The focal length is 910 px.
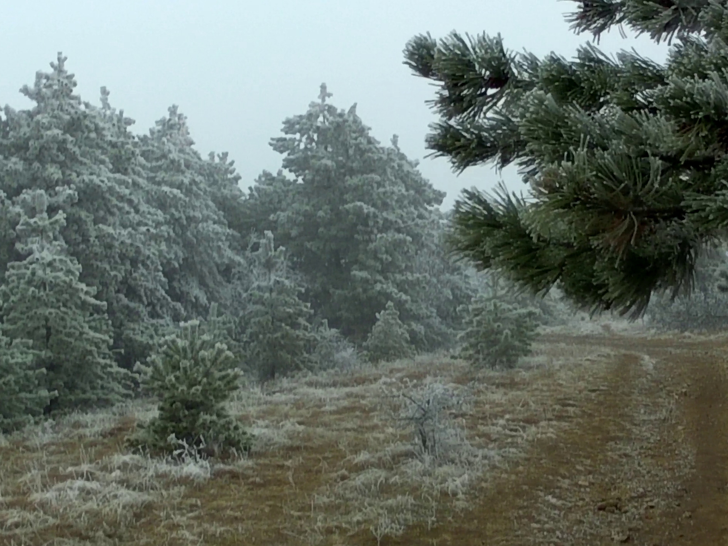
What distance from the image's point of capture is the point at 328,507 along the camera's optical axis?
6702mm

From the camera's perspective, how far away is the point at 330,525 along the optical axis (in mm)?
6179

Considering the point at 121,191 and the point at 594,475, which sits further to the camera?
the point at 121,191

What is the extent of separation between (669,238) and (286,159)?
21.3 meters

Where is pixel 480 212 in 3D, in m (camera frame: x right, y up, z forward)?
(0.33, 0.17, 2.65)

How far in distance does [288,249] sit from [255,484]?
1454 cm

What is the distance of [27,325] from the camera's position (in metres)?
14.1

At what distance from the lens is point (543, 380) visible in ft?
46.6

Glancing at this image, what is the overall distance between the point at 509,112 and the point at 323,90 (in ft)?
64.4

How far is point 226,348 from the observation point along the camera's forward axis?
10716 millimetres

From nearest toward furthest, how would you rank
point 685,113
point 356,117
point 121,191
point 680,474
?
point 685,113 → point 680,474 → point 121,191 → point 356,117

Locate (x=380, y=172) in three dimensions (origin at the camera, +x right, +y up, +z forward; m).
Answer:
(0.38, 2.48, 22.60)

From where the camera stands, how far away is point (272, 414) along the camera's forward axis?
38.7ft

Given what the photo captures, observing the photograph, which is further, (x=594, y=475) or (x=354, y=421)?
(x=354, y=421)

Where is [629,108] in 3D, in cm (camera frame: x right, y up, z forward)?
(71, 44, 247)

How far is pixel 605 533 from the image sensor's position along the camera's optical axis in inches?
227

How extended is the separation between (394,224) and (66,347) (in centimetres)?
981

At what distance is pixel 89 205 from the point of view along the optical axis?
1832 cm

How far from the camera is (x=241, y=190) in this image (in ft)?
84.8

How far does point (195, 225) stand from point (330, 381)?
26.0ft

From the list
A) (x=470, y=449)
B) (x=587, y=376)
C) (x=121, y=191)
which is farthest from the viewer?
(x=121, y=191)

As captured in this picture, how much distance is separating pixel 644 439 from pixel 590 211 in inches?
292
